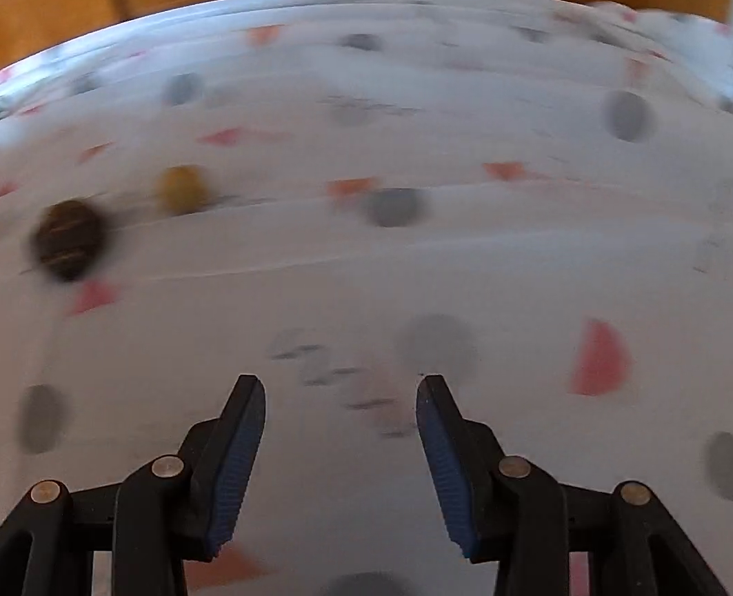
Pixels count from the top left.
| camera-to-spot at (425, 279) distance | 173 mm |
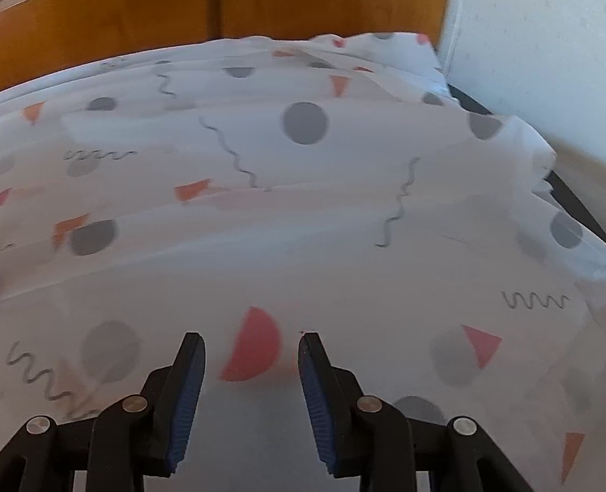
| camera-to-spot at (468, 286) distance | 177 mm |
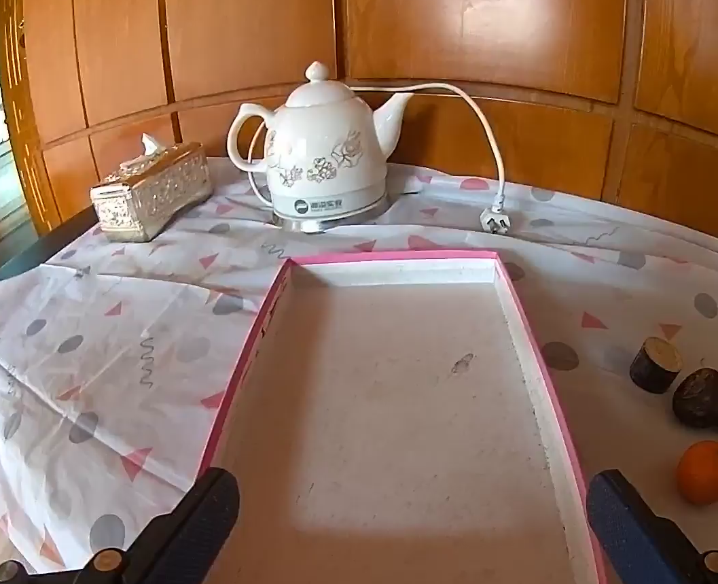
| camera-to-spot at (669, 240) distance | 407 mm |
